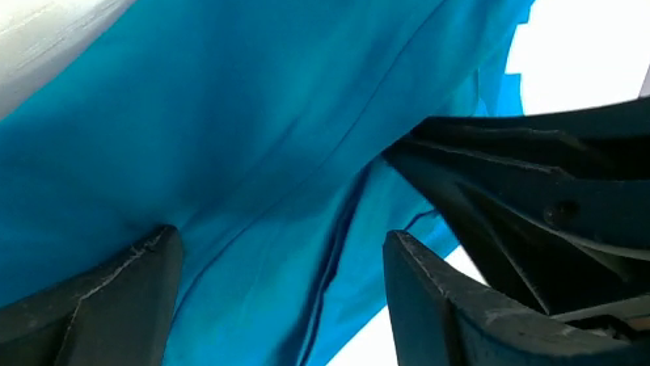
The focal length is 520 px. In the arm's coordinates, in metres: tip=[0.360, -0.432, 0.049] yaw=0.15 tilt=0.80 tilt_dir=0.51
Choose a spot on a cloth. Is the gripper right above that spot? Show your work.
Cloth: pixel (231, 114)
Where the gripper would land: (244, 213)
Error right in the image ≈ -0.002 m
Error up in the image ≈ 0.036 m
Image right, in the arm's axes = (cos(yaw), sin(yaw)) = (cos(0.15), sin(0.15)) = (0.989, 0.149)
Image up, in the arm's axes = (-sin(yaw), cos(yaw)) = (-0.149, 0.989)
Move = error right * image right + error up * image up = -0.002 * (0.989, 0.149) + 0.036 * (-0.149, 0.989) = (-0.007, 0.035) m
Target = tip + move = (0.360, -0.432) + (-0.007, 0.035) = (0.353, -0.397) m
Distance to move = sqrt((-0.007)^2 + 0.035^2) = 0.036 m
Lined up (within 0.02 m)? 0.036 >= 0.02, so no
